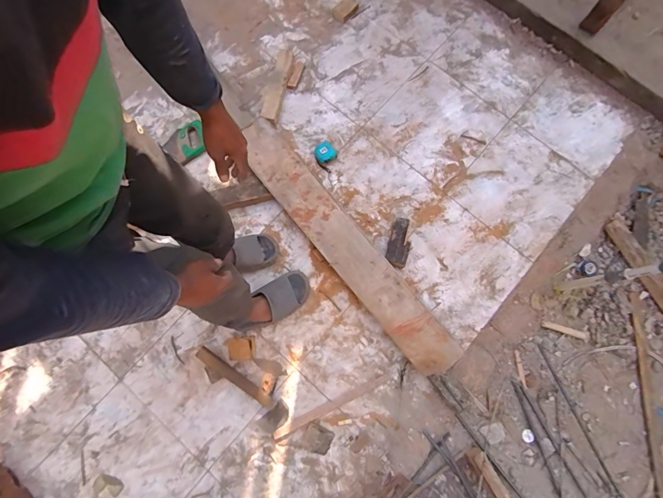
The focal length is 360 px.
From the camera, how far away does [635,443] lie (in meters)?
1.18

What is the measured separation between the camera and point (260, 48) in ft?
4.80

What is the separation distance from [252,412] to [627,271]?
1150 mm

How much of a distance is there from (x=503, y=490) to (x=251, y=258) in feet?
3.48

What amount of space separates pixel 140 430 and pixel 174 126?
3.556ft

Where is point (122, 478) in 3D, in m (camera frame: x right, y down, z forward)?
(-0.644, 0.709, 1.101)

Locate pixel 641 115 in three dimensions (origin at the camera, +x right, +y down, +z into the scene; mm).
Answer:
(1190, -514, 1369)

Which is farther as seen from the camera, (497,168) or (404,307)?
(497,168)

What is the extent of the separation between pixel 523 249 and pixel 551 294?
0.18 m

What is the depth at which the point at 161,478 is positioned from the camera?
1101mm

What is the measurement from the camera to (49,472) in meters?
1.12

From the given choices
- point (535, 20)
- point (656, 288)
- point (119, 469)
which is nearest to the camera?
point (119, 469)

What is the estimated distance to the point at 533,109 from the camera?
1398 millimetres

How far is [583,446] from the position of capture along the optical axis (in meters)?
1.17

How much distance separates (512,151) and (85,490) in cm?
185.1

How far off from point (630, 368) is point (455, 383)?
25.97 inches

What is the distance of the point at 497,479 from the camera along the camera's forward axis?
1092mm

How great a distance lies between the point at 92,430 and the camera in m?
1.13

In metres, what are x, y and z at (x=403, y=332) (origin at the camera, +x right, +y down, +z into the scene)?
(0.226, 0.263, 1.126)

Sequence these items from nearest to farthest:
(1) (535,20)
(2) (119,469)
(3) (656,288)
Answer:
(2) (119,469), (3) (656,288), (1) (535,20)

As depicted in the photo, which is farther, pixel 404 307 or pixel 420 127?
pixel 420 127

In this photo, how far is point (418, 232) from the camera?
50.31 inches

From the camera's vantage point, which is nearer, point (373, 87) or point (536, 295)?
point (536, 295)
